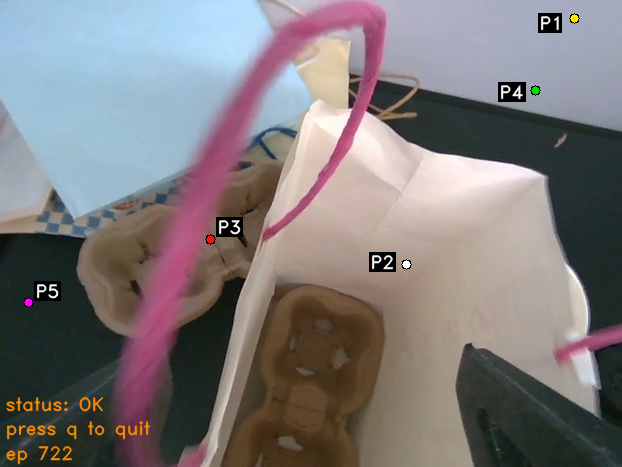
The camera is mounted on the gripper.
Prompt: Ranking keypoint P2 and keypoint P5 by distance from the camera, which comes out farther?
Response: Keypoint P5.

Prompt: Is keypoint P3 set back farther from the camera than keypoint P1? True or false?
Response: False.

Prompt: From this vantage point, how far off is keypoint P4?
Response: About 57.0 cm.

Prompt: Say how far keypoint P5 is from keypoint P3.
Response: About 18.6 cm.

